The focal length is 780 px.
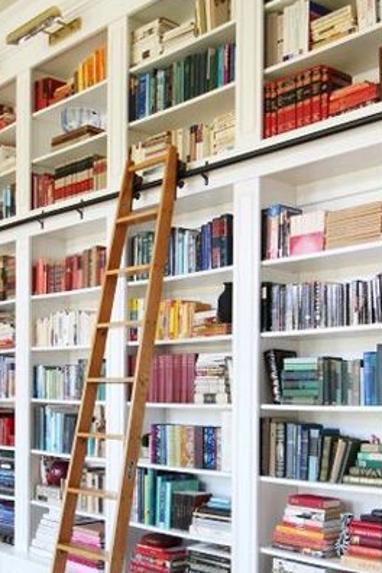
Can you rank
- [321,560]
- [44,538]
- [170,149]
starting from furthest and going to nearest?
[44,538] → [170,149] → [321,560]

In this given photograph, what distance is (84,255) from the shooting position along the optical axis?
12.6 feet

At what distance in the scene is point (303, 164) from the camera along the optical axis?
111 inches

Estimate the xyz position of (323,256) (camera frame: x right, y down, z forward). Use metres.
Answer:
(0.47, -0.10, 2.78)

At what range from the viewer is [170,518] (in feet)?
10.4

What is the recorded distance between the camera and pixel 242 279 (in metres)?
2.95

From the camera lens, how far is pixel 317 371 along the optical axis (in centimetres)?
273

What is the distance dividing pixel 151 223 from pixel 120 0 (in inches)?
38.4

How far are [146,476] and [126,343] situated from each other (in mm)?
589

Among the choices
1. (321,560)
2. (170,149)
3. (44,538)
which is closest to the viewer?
(321,560)

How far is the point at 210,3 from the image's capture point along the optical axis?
3.27m

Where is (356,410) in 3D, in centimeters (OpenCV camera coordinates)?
(55, 41, 255)

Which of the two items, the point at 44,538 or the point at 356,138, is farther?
the point at 44,538

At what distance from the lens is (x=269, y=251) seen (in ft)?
9.60

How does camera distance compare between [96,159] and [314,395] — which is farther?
[96,159]

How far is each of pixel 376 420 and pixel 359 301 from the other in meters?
0.46

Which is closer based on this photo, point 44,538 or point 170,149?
point 170,149

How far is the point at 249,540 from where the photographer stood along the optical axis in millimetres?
2785

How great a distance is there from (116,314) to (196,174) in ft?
2.42

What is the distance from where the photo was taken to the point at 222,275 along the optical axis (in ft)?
10.8

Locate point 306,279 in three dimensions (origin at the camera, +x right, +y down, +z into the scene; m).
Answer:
(0.45, -0.02, 3.08)

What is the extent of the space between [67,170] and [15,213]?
47 centimetres

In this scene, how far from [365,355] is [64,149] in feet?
6.52
